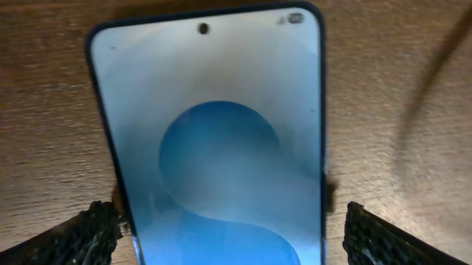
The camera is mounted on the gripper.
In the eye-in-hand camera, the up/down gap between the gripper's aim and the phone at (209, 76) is 5.4 cm up.
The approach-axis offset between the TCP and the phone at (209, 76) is 0.8 cm.
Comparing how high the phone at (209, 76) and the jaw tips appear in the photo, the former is higher.
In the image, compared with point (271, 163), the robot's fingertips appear lower.
